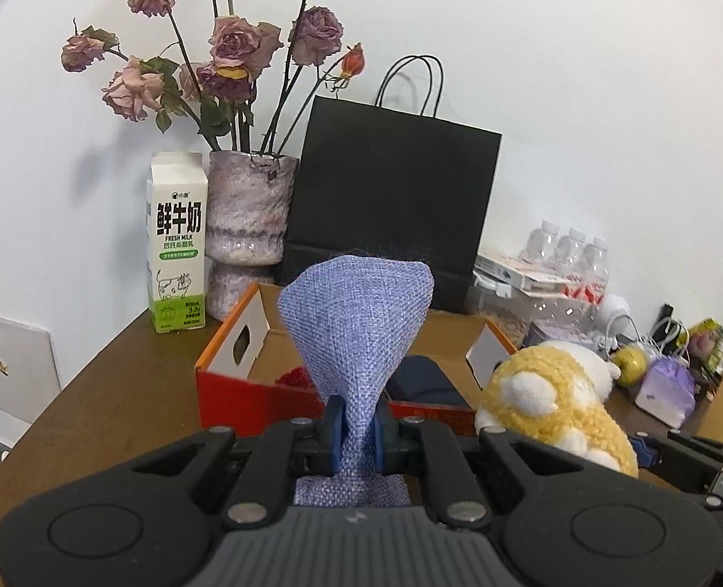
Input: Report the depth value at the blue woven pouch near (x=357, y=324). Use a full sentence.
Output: The camera is separated from the blue woven pouch near (x=357, y=324) by 14.9 centimeters.
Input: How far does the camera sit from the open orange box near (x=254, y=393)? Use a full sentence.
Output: Along the camera's viewing axis, the open orange box near (x=254, y=393) is 27.4 centimeters out.
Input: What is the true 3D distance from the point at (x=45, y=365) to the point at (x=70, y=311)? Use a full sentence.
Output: The Euclidean distance from the point at (x=45, y=365) to the point at (x=70, y=311) measures 19.1 centimeters.
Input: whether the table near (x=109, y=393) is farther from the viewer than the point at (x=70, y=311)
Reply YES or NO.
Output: NO
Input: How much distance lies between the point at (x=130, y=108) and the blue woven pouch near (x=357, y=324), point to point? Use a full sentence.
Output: Between the point at (x=130, y=108) and the blue woven pouch near (x=357, y=324), the distance is 35.5 centimeters.
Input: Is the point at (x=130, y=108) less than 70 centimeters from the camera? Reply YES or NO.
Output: YES
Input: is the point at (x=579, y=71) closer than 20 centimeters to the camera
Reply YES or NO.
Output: NO
